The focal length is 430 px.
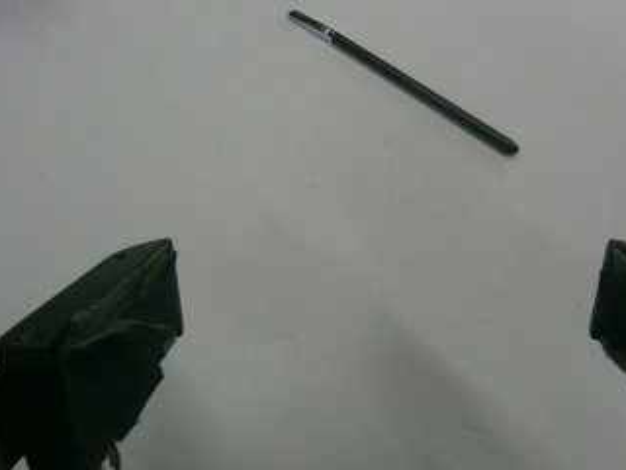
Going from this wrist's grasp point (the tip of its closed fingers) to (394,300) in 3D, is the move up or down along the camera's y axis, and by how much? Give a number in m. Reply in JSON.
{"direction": "down", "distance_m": 0.018}

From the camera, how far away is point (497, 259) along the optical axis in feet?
0.536

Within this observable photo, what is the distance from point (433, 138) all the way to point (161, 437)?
16.3cm

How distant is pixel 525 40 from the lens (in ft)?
0.724

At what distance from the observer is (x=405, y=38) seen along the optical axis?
22.9cm

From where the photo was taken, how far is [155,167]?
7.92 inches

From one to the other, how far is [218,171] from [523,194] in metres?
0.135

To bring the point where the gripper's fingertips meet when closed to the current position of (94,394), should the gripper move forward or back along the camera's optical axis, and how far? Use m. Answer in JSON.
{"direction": "back", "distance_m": 0.046}

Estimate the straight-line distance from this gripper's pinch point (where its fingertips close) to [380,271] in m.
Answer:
0.056

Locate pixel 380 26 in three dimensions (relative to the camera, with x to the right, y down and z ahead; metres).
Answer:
(0.038, -0.117, 0.236)

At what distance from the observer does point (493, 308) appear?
15.4 centimetres

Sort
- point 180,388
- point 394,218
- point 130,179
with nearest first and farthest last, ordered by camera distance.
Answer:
point 180,388
point 394,218
point 130,179

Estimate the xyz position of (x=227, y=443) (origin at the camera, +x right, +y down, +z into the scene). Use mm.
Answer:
(-28, 69, 142)

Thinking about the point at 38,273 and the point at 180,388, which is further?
the point at 38,273

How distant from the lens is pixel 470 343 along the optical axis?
0.149 metres

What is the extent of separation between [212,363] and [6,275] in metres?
0.096

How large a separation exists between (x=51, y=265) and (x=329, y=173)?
121 mm

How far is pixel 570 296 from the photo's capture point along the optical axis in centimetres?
15.3

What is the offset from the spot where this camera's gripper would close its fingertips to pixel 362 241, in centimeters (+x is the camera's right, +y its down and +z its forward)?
(0.4, -0.4, 6.1)

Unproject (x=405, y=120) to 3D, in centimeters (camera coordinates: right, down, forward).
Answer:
(4.5, -5.5, 20.1)

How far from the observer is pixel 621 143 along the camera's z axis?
7.22 inches

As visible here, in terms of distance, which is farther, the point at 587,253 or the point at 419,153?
the point at 419,153

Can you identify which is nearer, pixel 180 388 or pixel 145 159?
pixel 180 388

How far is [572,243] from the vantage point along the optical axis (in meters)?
0.163

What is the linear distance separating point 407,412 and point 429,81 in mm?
158

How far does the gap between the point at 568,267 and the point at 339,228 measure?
92 mm

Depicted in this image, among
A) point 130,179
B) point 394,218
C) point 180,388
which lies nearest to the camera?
point 180,388
